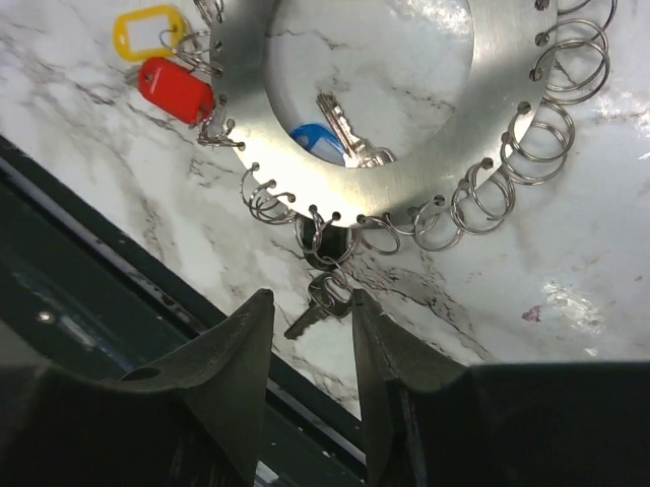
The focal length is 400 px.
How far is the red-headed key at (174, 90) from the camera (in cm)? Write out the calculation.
True span ≈ 2.3 cm
Edges: (163, 108), (188, 70)
Span in pixels = √((188 - 163)² + (108 - 70)²) = 45 px
Distance from the camera = focal length · true span / span in pixels = 400 · 2.3 / 45 = 20.4 cm
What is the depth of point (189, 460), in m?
0.063
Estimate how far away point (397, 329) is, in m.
0.102
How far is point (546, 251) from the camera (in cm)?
16.0
